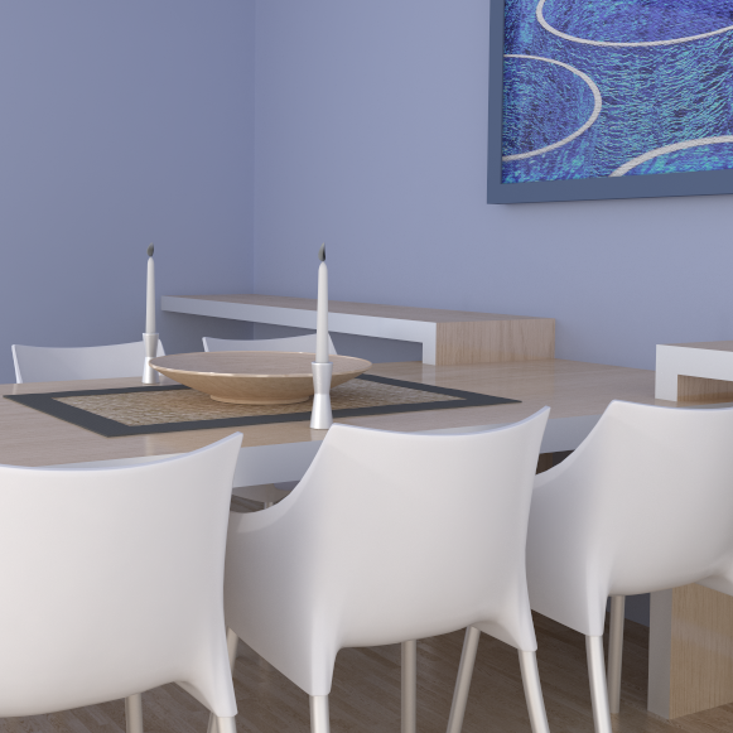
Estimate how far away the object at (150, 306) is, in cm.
276.4
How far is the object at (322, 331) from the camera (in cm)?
209.2
